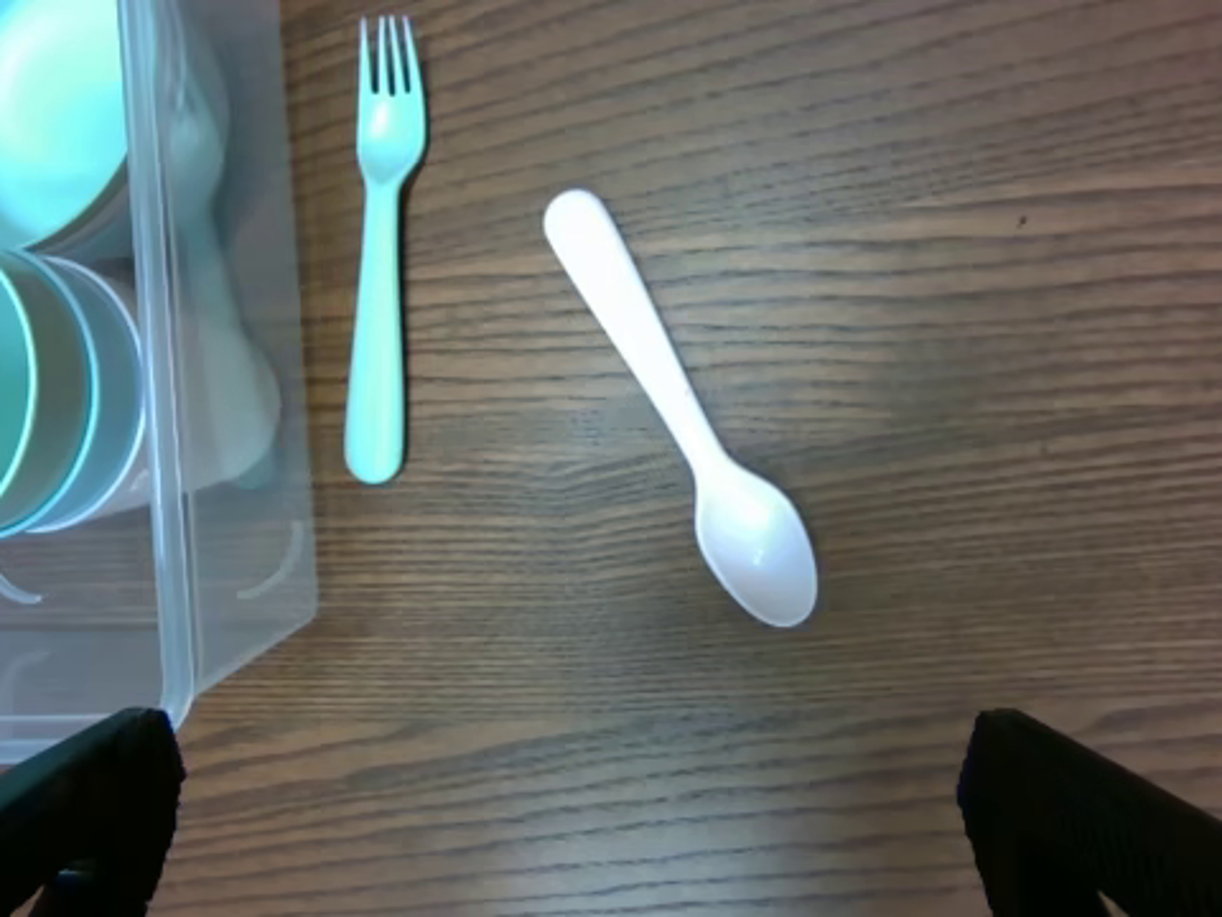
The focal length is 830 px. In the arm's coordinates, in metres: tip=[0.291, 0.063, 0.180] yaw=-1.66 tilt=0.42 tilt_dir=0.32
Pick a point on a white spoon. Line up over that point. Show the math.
White spoon: pixel (749, 526)
Where the gripper would land: (656, 533)
Error right in the image ~ 0.031 m
Error up in the image ~ 0.006 m
Image right, in the arm's axes = (cos(yaw), sin(yaw)) = (cos(-1.66), sin(-1.66)) = (-0.089, -0.996)
Image up, in the arm's axes = (-sin(yaw), cos(yaw)) = (0.996, -0.089)
Move = error right * image right + error up * image up = 0.031 * (-0.089, -0.996) + 0.006 * (0.996, -0.089) = (0.003, -0.031) m
New position = tip + move = (0.291, 0.063) + (0.003, -0.031) = (0.294, 0.032) m
Distance to move = sqrt(0.003**2 + (-0.031)**2) = 0.031 m
Lined up to begin with (within 0.02 m)? 0.031 >= 0.02, so no
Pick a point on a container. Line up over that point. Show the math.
Container: pixel (110, 612)
Where the gripper would land: (656, 533)
Error right in the image ~ -0.215 m
Error up in the image ~ -0.039 m
Image right, in the arm's axes = (cos(yaw), sin(yaw)) = (cos(-1.66), sin(-1.66)) = (-0.089, -0.996)
Image up, in the arm's axes = (-sin(yaw), cos(yaw)) = (0.996, -0.089)
Move = error right * image right + error up * image up = -0.215 * (-0.089, -0.996) + (-0.039) * (0.996, -0.089) = (-0.020, 0.218) m
New position = tip + move = (0.291, 0.063) + (-0.020, 0.218) = (0.271, 0.281) m
Distance to move = sqrt((-0.020)**2 + 0.218**2) = 0.219 m
Lined up to begin with (within 0.02 m)? 0.219 >= 0.02, so no
